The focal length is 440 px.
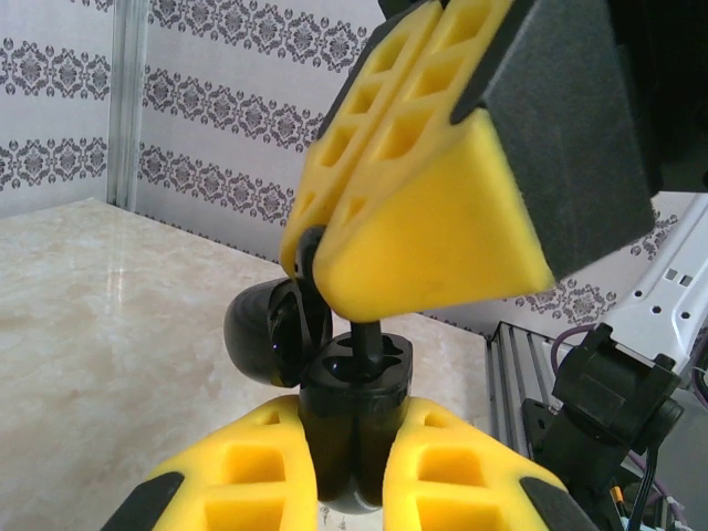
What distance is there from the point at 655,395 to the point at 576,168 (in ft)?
1.137

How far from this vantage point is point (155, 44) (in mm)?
729

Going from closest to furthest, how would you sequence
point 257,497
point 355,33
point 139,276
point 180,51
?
point 257,497 → point 139,276 → point 355,33 → point 180,51

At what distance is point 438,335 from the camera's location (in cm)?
61.9

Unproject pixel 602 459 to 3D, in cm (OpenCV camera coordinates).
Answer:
(22.4, 16.7, 37.7)

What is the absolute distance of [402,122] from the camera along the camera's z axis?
79 mm

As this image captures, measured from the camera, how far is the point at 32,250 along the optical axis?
0.556m

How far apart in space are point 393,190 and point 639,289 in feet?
1.196

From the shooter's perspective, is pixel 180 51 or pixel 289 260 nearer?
pixel 289 260

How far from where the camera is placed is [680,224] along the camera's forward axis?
1.134 feet

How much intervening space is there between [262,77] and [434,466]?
73.0cm

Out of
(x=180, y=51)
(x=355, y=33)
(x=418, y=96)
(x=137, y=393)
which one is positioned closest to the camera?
(x=418, y=96)

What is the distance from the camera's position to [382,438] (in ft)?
0.252

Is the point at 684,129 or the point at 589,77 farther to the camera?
the point at 684,129

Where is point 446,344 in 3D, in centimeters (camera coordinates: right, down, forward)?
(13.8, 10.5, 60.3)

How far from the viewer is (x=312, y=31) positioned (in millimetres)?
656

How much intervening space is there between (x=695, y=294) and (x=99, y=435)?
46.9 centimetres

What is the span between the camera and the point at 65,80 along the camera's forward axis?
659mm

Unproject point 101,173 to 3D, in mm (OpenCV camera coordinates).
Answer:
(-444, -174, 782)

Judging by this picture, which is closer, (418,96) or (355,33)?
(418,96)

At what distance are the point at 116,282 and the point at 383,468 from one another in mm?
544

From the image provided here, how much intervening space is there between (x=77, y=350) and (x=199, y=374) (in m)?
0.117

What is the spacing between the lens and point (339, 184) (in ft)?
0.289
